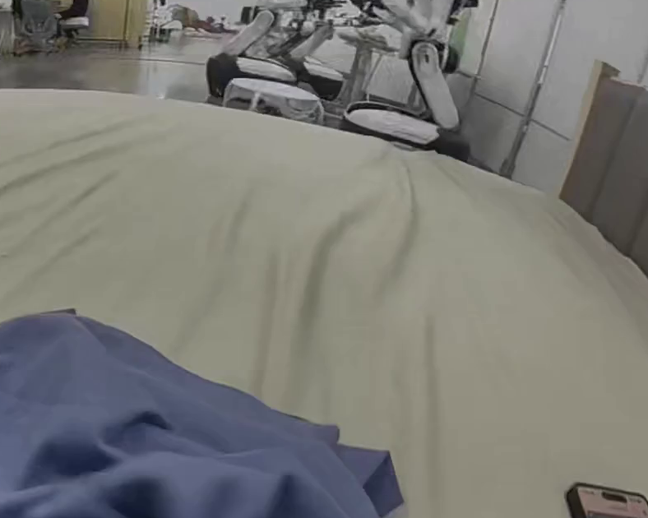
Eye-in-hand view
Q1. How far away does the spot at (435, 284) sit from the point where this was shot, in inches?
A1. 16.7 inches

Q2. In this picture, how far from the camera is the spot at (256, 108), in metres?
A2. 1.477 metres

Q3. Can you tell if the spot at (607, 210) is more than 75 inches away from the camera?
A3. No

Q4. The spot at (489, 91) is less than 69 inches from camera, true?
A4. No

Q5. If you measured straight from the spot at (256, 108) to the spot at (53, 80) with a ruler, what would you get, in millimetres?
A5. 3821 millimetres

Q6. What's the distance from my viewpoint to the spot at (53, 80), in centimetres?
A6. 406.8 centimetres

